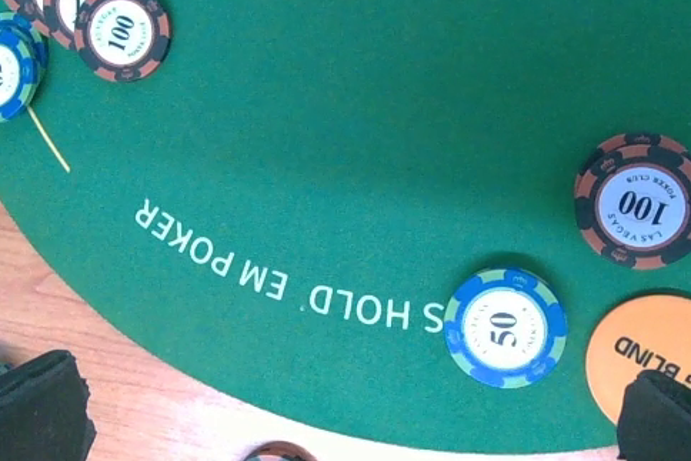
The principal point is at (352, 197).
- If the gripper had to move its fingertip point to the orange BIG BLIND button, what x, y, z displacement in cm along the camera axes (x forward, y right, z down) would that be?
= 8.6, 10.4, 1.1
